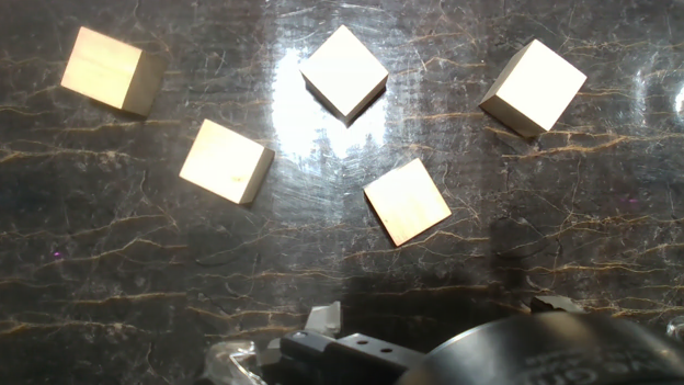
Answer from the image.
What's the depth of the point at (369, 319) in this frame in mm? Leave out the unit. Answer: 426
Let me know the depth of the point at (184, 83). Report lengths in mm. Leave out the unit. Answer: 425
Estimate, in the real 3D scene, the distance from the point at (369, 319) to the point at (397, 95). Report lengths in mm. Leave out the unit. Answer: 193
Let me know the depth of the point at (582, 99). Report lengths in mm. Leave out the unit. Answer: 420
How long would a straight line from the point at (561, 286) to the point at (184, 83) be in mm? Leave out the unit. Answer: 365
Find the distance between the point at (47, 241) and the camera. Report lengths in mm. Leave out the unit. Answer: 429
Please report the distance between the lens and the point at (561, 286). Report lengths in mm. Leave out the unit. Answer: 424
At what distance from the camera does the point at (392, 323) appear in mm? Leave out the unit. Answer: 426
